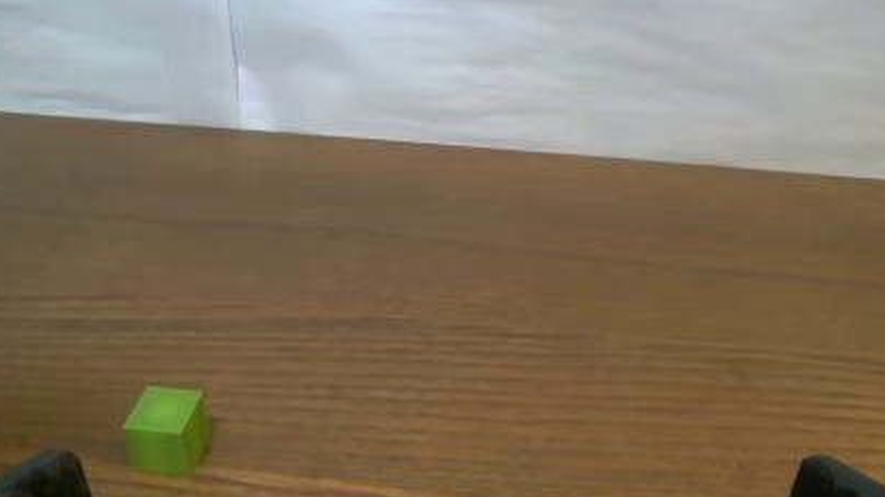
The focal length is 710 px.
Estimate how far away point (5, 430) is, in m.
0.334
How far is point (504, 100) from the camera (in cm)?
61.3
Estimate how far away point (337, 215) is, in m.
0.522
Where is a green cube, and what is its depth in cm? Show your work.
Position in the image: (168, 428)
Opposite edges: (124, 430), (211, 430)
Apparent size = 211 - 124 = 87 px
Real size ≈ 3.7 cm
Depth = focal length * real size / apparent size = 710 * 3.7 / 87 = 30.2 cm
